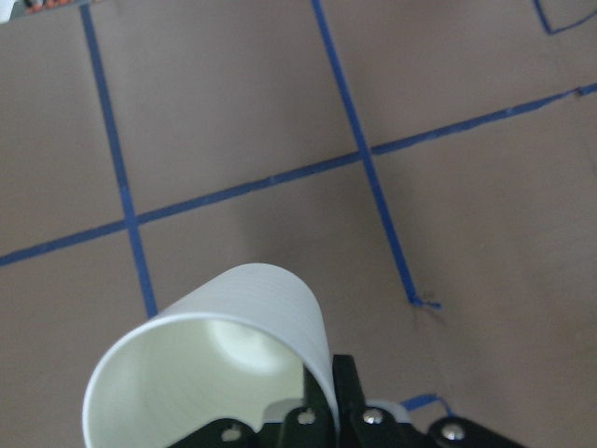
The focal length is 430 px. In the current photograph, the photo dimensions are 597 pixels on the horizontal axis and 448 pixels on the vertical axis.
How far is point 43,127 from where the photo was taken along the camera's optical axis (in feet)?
1.402

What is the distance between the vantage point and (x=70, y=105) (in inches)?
17.07

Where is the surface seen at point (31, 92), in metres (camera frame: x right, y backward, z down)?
(-0.271, -0.433, -0.134)

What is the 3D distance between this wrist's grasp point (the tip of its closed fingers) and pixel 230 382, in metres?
0.062

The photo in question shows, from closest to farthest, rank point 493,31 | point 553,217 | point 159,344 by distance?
point 159,344 → point 553,217 → point 493,31

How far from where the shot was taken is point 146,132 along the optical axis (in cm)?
43.4

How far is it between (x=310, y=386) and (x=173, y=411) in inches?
2.97

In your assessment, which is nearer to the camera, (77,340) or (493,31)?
(77,340)

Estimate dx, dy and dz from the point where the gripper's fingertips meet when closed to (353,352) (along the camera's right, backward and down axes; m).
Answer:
(0.037, -0.247, 0.062)

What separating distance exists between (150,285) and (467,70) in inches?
15.78

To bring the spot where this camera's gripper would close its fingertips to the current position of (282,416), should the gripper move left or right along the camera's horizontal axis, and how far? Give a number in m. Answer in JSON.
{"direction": "left", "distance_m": 0.020}

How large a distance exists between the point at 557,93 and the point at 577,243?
0.548ft

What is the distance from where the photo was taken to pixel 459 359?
413 millimetres

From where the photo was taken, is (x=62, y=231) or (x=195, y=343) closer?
(x=195, y=343)

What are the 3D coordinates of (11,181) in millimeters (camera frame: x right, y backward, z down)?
(-278, -415, -43)

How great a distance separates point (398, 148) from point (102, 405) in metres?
0.376

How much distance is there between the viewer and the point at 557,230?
1.464ft

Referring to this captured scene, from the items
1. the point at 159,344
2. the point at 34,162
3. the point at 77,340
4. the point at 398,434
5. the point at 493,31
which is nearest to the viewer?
the point at 398,434

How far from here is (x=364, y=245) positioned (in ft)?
1.403

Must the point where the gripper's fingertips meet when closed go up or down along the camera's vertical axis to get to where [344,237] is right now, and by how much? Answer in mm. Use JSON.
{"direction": "up", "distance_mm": 46}

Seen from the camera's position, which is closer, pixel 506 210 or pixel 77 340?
pixel 77 340

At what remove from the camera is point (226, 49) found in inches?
18.02

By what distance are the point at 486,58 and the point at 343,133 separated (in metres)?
0.186

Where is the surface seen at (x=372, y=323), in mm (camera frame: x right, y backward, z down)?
(69, -414, 93)

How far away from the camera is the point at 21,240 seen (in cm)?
40.5

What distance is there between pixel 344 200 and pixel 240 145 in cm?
12.0

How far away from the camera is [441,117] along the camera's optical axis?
461 millimetres
